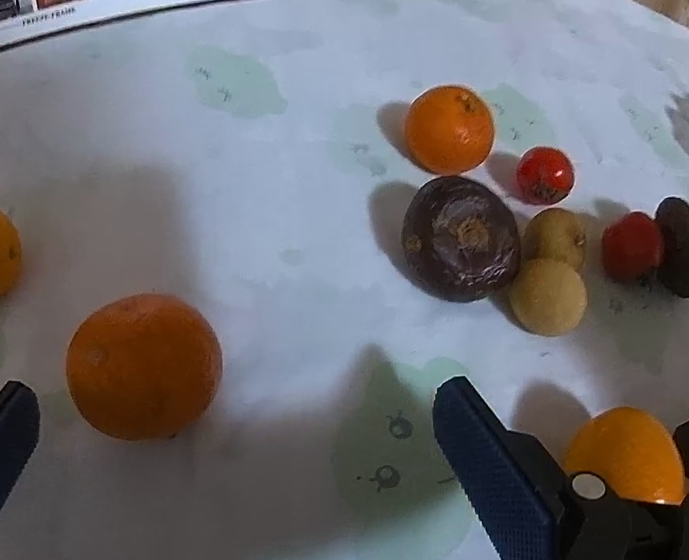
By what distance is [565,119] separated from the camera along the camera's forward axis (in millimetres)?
257

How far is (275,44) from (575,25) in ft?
0.966

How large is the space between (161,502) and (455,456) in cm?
7.4

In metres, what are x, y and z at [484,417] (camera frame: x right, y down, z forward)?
(0.031, 0.029, 0.100)

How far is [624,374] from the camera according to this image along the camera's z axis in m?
0.160

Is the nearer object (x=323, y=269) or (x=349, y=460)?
(x=349, y=460)

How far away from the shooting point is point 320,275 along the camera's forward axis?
163 mm

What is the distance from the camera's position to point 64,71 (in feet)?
0.716

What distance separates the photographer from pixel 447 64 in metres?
0.271

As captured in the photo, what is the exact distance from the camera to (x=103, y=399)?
0.324 feet

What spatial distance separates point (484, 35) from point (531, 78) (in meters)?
0.056

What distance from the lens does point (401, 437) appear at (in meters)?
0.135

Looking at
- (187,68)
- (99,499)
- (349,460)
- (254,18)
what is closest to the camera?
(99,499)

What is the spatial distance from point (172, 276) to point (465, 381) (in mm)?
98

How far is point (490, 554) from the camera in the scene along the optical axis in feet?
0.385

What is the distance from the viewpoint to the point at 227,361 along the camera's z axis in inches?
5.47

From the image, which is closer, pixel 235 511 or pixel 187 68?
pixel 235 511

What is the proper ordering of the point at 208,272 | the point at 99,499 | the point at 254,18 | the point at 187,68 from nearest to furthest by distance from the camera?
the point at 99,499, the point at 208,272, the point at 187,68, the point at 254,18

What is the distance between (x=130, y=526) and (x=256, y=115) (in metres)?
0.175

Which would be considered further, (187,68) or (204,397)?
(187,68)

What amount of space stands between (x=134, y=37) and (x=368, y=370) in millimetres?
238

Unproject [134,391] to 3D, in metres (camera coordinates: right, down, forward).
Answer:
(-0.046, 0.026, 0.099)

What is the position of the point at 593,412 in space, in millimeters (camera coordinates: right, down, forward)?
(88, 45, 149)
